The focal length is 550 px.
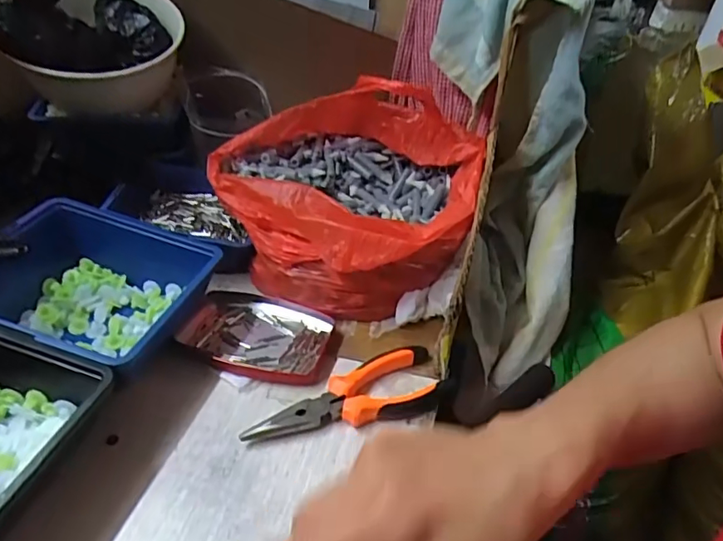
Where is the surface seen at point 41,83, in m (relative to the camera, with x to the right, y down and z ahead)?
(-0.304, -0.178, 0.520)

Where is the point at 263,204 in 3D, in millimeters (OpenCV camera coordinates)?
(-85, -58, 476)

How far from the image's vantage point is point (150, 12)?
559 mm

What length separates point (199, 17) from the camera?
1.893 ft

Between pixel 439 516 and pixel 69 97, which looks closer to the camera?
pixel 439 516

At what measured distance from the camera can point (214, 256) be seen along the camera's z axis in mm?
458

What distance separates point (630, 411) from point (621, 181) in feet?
1.964

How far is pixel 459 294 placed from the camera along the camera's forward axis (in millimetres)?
465

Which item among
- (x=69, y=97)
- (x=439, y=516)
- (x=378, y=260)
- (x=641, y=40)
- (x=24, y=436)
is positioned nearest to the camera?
(x=439, y=516)

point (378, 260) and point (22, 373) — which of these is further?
point (378, 260)

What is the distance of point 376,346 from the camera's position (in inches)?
18.56

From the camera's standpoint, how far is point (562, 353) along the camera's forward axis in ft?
1.887

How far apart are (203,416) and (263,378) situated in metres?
0.052

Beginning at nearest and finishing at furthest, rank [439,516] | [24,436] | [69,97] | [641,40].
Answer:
[439,516]
[24,436]
[69,97]
[641,40]

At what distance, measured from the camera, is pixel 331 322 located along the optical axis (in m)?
0.484

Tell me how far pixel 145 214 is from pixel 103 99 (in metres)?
0.117

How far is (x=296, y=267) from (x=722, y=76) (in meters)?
1.826

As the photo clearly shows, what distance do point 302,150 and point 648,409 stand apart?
0.416 m

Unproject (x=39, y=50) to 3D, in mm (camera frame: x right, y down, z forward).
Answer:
(-274, -188, 466)

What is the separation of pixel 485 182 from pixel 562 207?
0.101 metres

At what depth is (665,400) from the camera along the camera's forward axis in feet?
0.935

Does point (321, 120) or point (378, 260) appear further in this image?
point (321, 120)

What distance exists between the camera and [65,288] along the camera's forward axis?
473 mm
